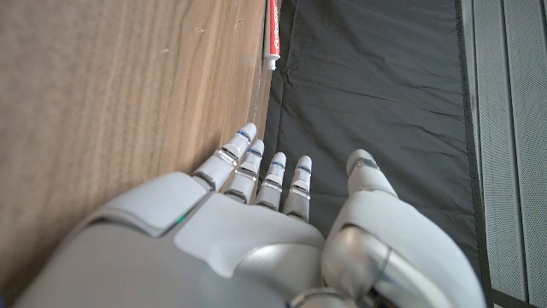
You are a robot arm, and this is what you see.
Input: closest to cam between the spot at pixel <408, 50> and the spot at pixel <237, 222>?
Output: spot at pixel <237, 222>
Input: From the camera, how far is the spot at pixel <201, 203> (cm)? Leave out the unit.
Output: 6.9
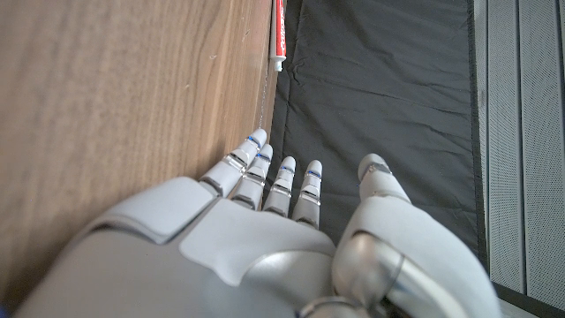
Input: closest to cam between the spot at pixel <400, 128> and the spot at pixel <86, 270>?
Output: spot at pixel <86, 270>
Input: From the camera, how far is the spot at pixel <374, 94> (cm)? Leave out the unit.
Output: 51.5
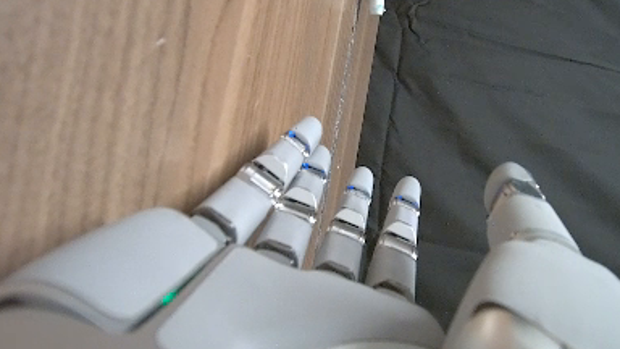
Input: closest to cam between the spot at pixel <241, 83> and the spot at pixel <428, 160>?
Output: spot at pixel <241, 83>
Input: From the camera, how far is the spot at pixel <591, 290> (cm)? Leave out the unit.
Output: 5.3
